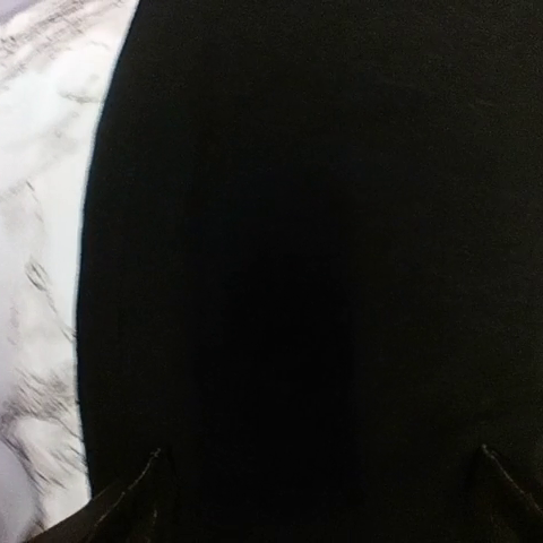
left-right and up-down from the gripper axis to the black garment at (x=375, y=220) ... 1 cm to the right / 6 cm up
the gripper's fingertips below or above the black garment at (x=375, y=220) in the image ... below
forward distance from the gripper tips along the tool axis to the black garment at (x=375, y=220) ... 4 cm
